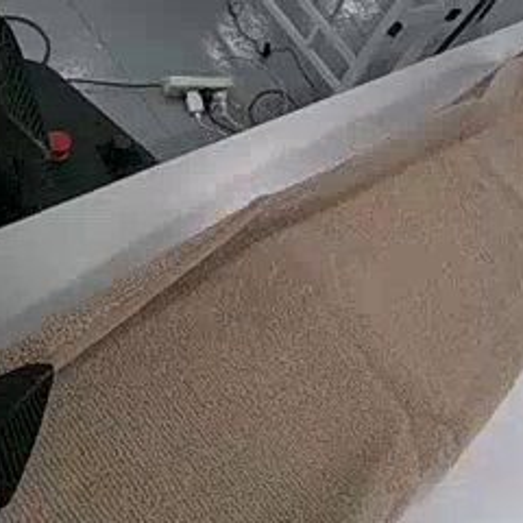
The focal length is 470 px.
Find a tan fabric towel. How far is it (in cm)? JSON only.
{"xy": [286, 375], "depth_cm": 22.0}
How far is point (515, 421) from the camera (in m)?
0.256
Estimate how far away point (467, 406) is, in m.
0.237
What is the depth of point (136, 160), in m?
0.812
